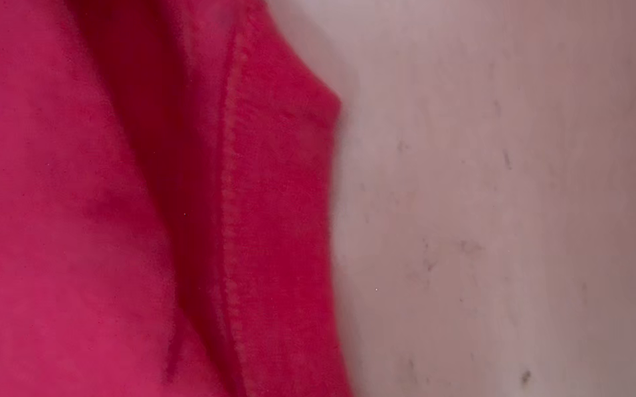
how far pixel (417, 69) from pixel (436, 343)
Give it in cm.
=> 5.2 cm
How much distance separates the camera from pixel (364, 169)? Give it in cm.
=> 9.0 cm
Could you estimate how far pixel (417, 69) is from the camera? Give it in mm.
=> 88 mm
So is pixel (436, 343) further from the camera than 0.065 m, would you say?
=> yes
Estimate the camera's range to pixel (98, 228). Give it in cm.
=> 8.7 cm
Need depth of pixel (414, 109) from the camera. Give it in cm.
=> 8.8 cm
